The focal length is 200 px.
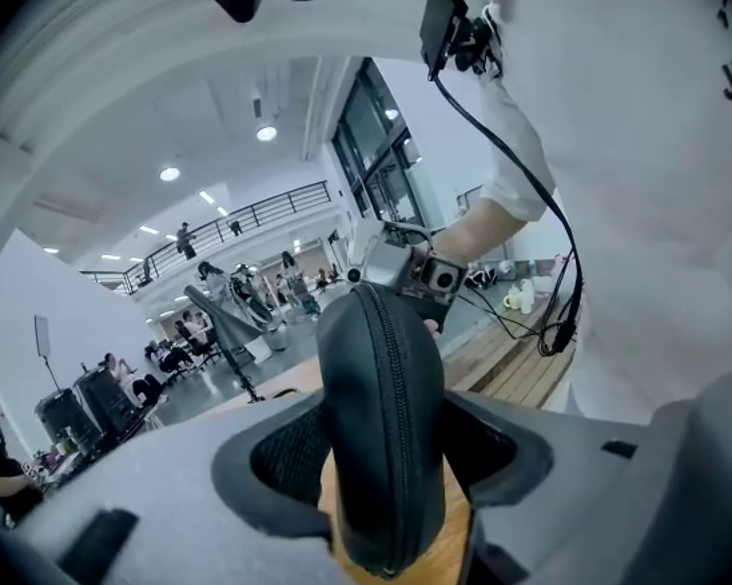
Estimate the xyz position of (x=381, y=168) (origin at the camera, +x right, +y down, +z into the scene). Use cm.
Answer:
(29.8, -268.8, 397.5)

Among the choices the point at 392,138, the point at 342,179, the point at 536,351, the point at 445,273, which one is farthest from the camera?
the point at 342,179

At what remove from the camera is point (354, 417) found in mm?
82

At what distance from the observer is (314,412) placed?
0.271ft

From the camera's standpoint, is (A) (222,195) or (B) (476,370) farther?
(A) (222,195)

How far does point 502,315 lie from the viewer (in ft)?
4.931

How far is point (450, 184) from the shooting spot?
2.330 meters

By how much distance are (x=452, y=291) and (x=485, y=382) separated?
1241mm

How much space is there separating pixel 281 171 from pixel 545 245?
21.258ft

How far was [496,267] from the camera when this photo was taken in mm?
1990

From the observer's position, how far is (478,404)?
3.13 inches

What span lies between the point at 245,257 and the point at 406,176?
4837 mm

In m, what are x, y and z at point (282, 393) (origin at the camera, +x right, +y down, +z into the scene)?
(-0.339, 0.401, 0.736)

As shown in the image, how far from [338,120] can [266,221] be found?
3.402 metres

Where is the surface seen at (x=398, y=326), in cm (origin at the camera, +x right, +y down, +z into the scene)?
(1.5, 1.6, 9.1)

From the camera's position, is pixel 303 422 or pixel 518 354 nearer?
pixel 303 422

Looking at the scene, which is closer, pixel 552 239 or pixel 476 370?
pixel 476 370

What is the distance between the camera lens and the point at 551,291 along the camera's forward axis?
1465 mm

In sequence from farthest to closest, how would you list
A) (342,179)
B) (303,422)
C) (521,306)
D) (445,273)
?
(342,179) > (521,306) > (445,273) > (303,422)

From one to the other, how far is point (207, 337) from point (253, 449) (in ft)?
15.569

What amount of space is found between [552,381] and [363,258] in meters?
1.400

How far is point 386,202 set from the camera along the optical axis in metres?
4.378

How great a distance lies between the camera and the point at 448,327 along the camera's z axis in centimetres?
174.9
